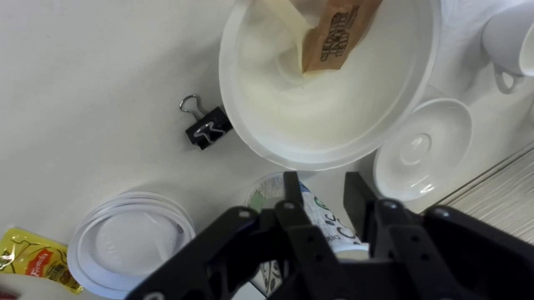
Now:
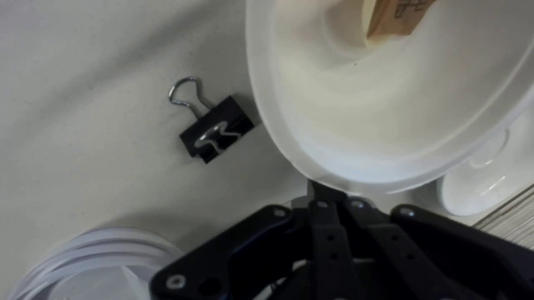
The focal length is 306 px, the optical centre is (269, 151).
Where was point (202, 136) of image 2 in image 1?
[198, 130]
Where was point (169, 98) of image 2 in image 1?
[180, 107]
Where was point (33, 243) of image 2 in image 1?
[89, 197]
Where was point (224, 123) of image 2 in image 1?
[212, 122]
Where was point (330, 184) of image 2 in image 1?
[276, 162]
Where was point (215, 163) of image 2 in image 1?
[208, 150]
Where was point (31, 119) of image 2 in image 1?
[98, 117]
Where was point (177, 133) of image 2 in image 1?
[184, 129]
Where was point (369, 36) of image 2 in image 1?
[304, 71]
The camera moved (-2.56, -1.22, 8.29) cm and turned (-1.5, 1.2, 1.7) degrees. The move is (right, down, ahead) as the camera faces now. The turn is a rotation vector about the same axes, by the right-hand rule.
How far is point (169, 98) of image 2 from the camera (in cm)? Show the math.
Same point in image 1: (180, 107)
Lens distortion: small
With the camera's turn undone = (180, 107) rotated by (1.5, -1.2, -1.7) degrees = (171, 101)
Shift in y = 101 - 98 = 3 px, too small to triangulate
Depth ≈ 14.0 cm
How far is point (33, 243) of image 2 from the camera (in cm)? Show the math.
Same point in image 1: (89, 197)
Lens distortion: small
With the camera's turn undone = (89, 197) rotated by (1.5, -1.2, -1.7) degrees = (82, 195)
Shift in x = 82 - 33 = 49 px
Pixels from centre = 82 - 269 = -187 px
Depth = (focal length * move right - pixels from centre * move ahead) / shift = (306 * (-2.56) - (-187) * 8.29) / 49 = (-783.36 - (-1550.23)) / 49 = 766.87 / 49 = 15.7 cm
